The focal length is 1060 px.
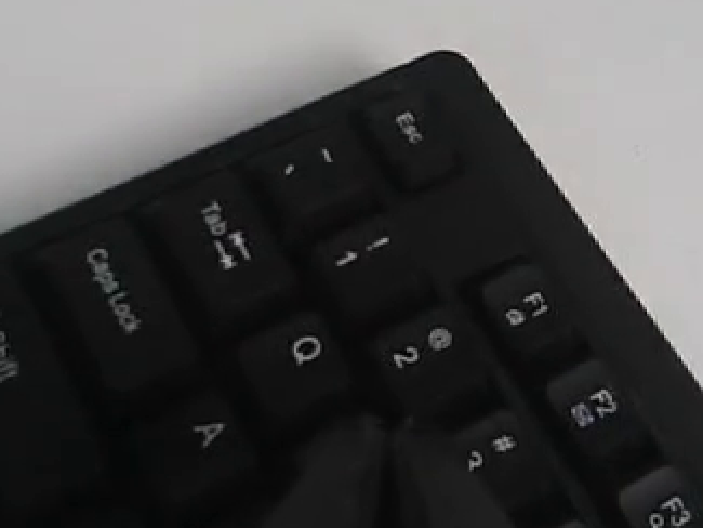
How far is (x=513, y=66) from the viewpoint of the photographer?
0.728 ft

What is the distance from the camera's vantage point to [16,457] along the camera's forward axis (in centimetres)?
15.5

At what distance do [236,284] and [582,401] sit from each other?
5.7 centimetres

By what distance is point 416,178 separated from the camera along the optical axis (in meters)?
0.182

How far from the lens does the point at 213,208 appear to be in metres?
0.175

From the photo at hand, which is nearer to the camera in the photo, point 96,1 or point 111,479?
point 111,479

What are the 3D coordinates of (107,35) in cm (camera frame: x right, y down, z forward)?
(-4.8, -4.5, 21.2)

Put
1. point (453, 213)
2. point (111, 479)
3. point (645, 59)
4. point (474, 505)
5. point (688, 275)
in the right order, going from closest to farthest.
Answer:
point (474, 505), point (111, 479), point (453, 213), point (688, 275), point (645, 59)

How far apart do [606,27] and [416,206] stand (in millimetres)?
78

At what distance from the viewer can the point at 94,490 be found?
0.508ft

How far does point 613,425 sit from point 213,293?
0.216 ft

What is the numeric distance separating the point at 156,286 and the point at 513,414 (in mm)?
59

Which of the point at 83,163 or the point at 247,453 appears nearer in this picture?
the point at 247,453

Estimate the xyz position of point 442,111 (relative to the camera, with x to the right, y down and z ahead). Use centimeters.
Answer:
(1.6, -2.7, 18.9)

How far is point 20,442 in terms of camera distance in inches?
6.12

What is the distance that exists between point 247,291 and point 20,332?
0.035 metres

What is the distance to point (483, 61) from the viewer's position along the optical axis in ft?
0.727

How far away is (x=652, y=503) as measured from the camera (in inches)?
6.29

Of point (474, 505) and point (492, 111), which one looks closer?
point (474, 505)

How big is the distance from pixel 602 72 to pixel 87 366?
12.5 centimetres

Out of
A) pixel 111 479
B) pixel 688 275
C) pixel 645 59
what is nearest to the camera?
pixel 111 479

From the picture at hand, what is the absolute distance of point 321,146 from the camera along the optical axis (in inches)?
7.18

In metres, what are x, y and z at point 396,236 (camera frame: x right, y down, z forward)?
(0.008, -0.004, 0.176)
